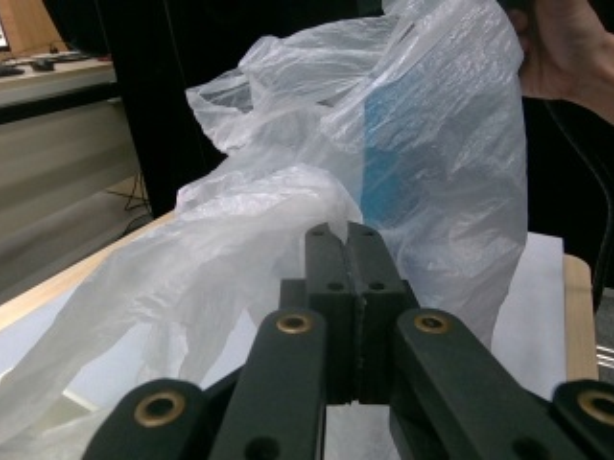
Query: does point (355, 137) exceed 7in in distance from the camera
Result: No.
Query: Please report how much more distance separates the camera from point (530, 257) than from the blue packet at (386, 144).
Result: Approximately 14.8in.
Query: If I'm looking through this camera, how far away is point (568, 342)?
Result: The depth is 16.2in.
